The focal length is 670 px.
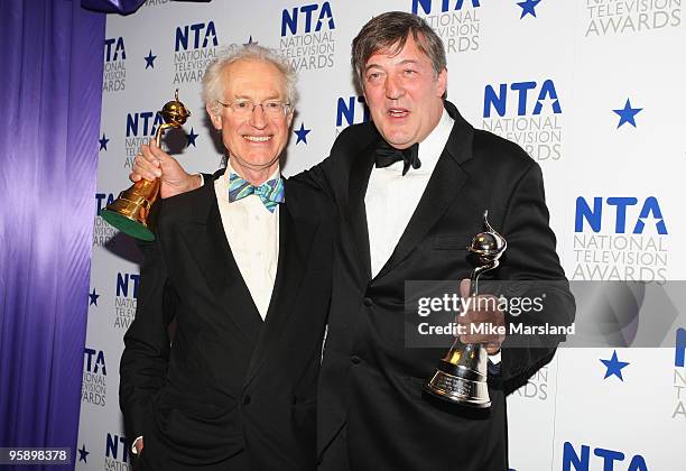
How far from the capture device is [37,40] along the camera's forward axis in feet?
14.1

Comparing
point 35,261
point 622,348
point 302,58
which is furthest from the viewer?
point 35,261

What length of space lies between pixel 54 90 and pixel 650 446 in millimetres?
3983

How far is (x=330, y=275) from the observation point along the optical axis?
247 cm

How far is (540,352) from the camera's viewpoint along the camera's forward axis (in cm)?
221

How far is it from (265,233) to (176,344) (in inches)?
20.6

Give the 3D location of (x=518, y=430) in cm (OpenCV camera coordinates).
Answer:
(78, 86, 296)

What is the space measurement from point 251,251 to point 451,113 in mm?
945

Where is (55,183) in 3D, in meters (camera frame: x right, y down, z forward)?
(-1.90, -0.34, 4.41)

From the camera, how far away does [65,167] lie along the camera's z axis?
4.45 meters

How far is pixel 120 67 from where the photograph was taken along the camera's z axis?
4.54m

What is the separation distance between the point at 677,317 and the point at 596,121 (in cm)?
85

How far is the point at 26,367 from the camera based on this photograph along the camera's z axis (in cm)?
429

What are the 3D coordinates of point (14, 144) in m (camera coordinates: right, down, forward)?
(-2.10, -0.58, 4.26)

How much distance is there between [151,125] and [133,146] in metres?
0.21

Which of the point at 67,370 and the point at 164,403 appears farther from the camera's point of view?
the point at 67,370

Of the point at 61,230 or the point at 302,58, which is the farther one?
the point at 61,230

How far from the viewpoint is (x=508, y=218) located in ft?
7.53

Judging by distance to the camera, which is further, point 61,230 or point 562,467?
point 61,230

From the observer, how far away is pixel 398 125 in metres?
2.46

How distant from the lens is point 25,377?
4.29 m

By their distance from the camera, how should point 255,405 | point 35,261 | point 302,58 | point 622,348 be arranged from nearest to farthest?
point 255,405, point 622,348, point 302,58, point 35,261

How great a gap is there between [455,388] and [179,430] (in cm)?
97
